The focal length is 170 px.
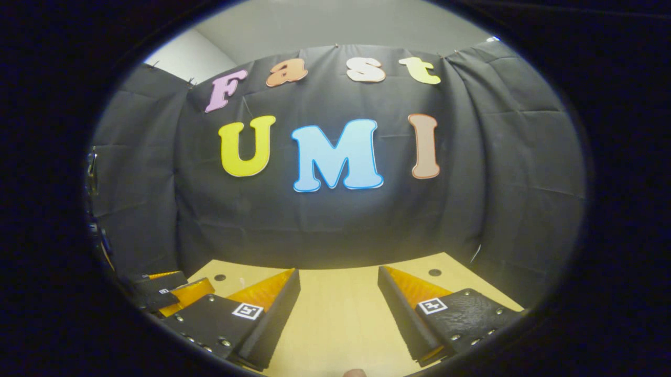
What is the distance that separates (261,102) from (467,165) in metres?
1.062

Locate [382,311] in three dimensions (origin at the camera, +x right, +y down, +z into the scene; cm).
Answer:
(13.5, 40.0, 36.7)

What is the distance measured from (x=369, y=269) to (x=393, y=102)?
838 millimetres

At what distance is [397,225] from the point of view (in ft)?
2.143

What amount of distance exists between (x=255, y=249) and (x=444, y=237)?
891mm

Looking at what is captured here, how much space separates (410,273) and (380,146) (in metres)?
0.592

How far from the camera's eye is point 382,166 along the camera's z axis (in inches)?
25.22

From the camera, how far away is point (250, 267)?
600 millimetres

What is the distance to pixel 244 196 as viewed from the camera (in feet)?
2.220

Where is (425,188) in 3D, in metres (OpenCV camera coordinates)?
(0.375, -0.020, 0.639)

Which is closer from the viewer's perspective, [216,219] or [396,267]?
[396,267]

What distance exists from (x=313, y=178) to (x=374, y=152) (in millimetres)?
269

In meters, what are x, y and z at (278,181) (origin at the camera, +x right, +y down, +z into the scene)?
(-0.241, -0.052, 0.668)

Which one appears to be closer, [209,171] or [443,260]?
[443,260]

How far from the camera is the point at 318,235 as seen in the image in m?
0.670

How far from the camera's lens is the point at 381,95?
633 mm

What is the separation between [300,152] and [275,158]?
0.375 ft

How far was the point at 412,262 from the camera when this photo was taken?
2.087 feet

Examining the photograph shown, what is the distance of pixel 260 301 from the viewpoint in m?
0.071

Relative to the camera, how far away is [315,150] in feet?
2.136
